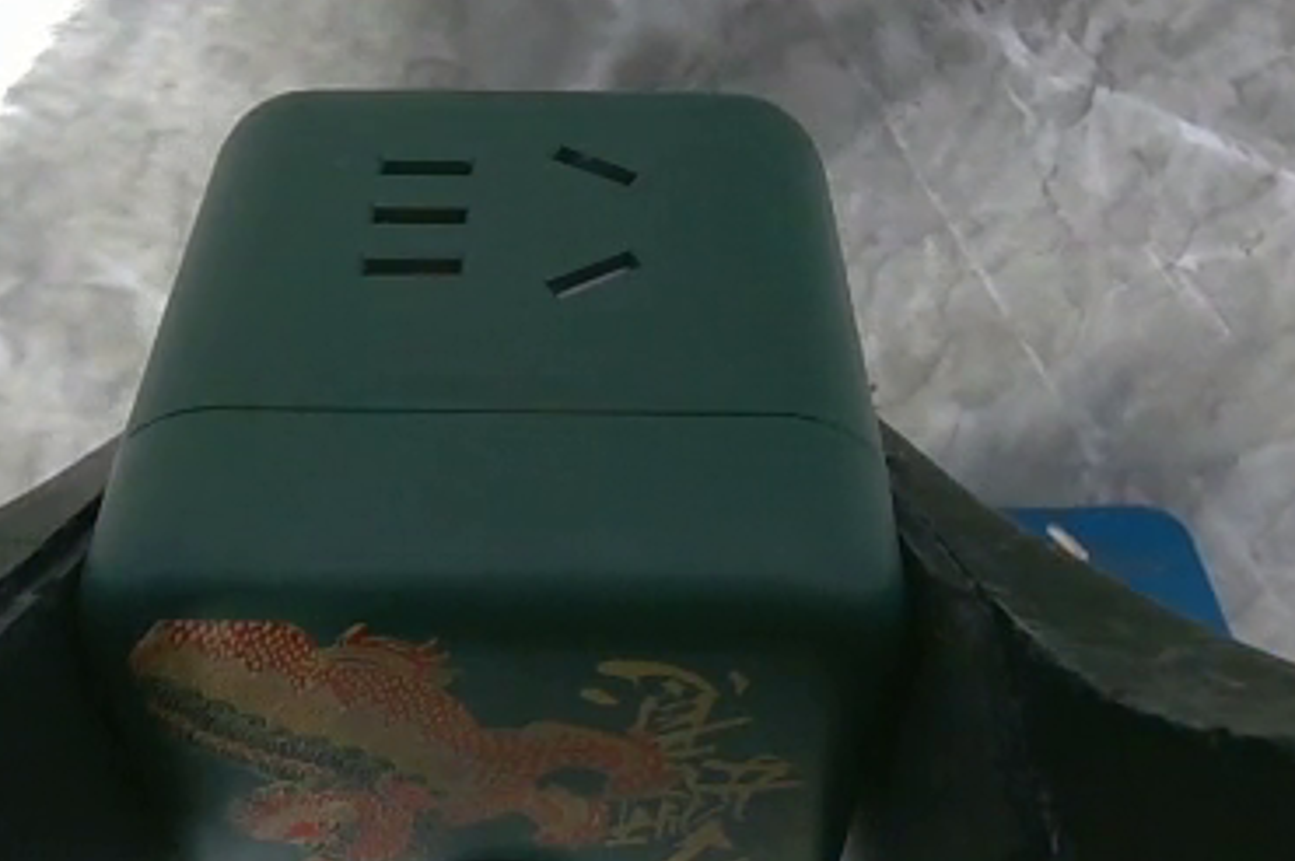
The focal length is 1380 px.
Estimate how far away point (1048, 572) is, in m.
0.093
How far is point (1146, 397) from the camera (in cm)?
18.7
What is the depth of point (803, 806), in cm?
10.2
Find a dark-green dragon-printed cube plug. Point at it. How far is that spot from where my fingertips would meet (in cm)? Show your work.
Where the fingertips would meet: at (520, 420), depth ≈ 14.9 cm
Dark-green dragon-printed cube plug: at (491, 579), depth ≈ 9.0 cm
Forward = object depth - fingertip depth = 9.0 - 14.9 = -5.9 cm
Right of the fingertips ≈ 0.0 cm
Down from the fingertips ≈ 0.3 cm
Total distance = √(forward² + right² + down²) = √((-5.9)² + 0.0² + 0.3²) = 5.9 cm
